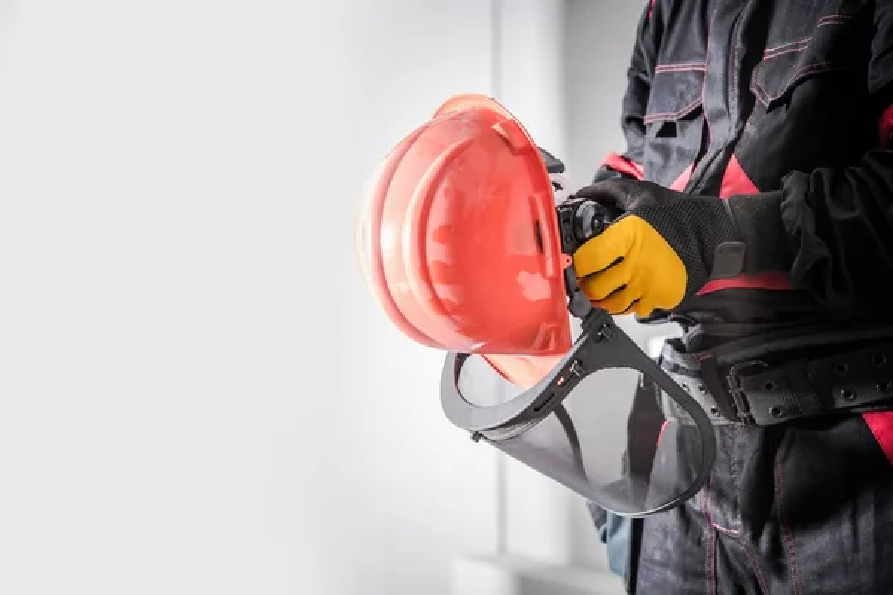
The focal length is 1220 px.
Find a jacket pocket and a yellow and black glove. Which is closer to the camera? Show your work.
Jacket pocket: at (673, 125), depth ≈ 142.3 cm
Yellow and black glove: at (676, 244), depth ≈ 112.2 cm
Depths: 112.2 < 142.3
Closer to the camera: yellow and black glove
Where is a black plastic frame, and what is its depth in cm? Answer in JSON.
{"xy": [563, 381], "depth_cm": 110.8}
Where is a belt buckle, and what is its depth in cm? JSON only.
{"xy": [738, 391], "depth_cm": 124.1}
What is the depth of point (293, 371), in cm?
177.8
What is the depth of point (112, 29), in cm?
154.3
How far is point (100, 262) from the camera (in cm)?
151.9
